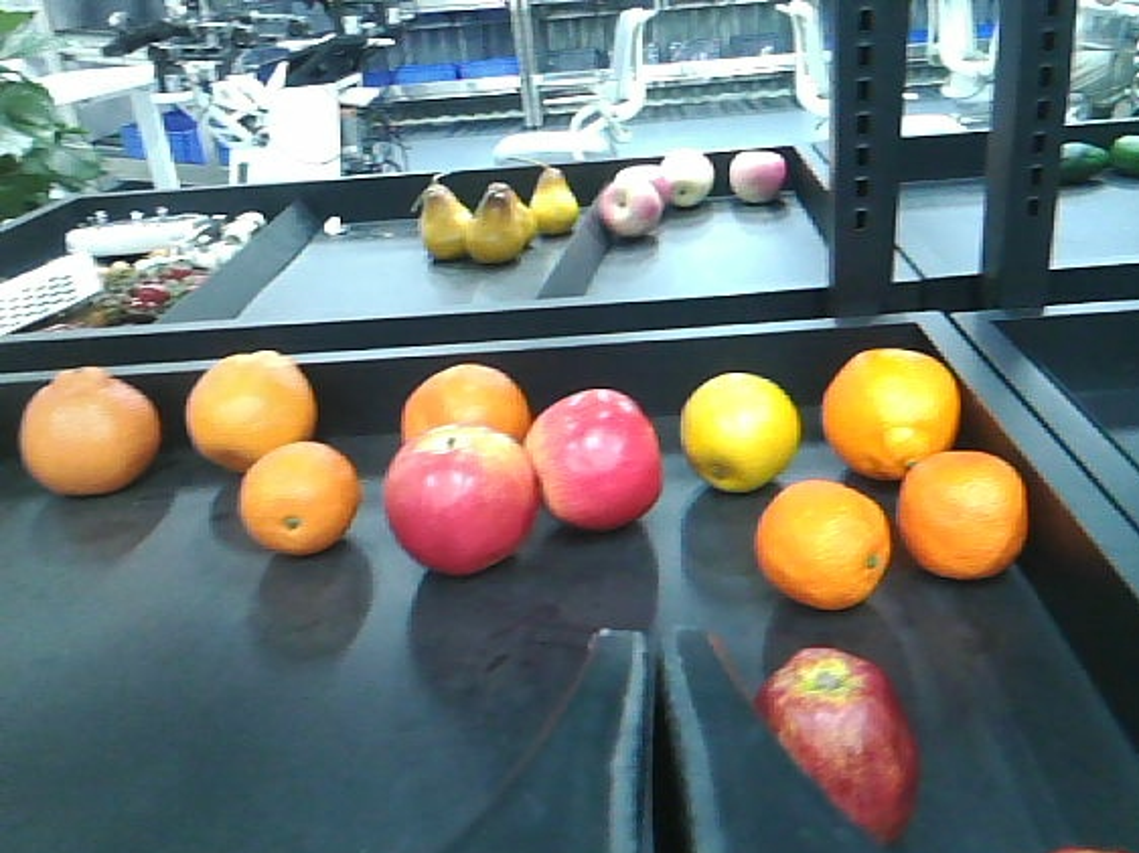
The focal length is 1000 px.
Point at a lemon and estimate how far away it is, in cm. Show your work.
Position in the image: (740, 424)
Opposite edges: (681, 432), (799, 432)
Size in pixels = 799 - 681 = 118 px
True size ≈ 8.2 cm
Distance = focal length · true size / size in pixels = 1000 · 8.2 / 118 = 69.5 cm
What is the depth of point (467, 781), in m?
0.48
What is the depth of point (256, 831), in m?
0.47
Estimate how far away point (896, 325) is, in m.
0.82
